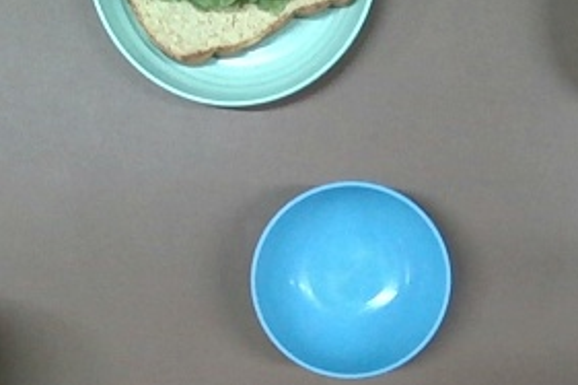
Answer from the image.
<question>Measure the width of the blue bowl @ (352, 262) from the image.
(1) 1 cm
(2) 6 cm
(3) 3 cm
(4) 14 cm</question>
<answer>(4)</answer>
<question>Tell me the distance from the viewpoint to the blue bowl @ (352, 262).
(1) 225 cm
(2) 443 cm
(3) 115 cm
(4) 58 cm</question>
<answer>(4)</answer>
